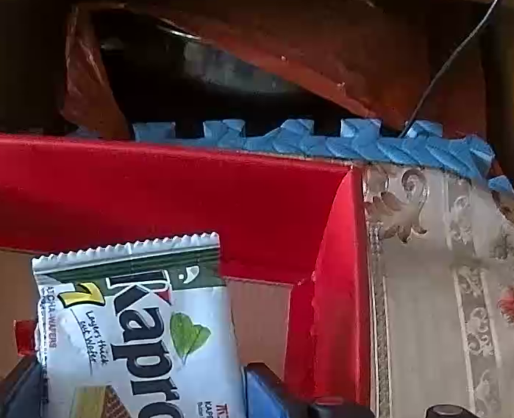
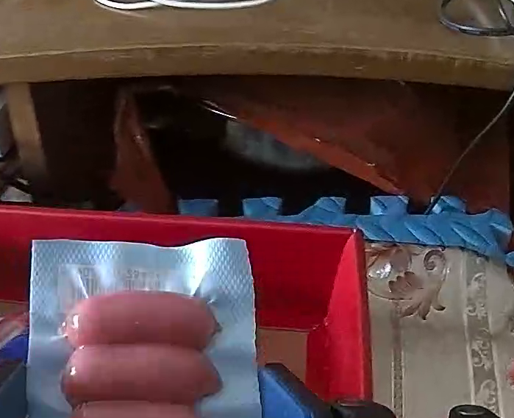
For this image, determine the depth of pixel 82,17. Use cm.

31 cm

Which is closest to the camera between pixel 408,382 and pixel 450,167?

pixel 408,382

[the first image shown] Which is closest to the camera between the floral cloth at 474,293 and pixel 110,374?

pixel 110,374

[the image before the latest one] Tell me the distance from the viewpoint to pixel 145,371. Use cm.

13 cm

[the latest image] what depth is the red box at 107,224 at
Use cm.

27 cm

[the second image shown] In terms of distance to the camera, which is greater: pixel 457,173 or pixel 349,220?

pixel 457,173

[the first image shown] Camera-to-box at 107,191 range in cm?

24 cm

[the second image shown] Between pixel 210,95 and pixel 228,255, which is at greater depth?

pixel 210,95

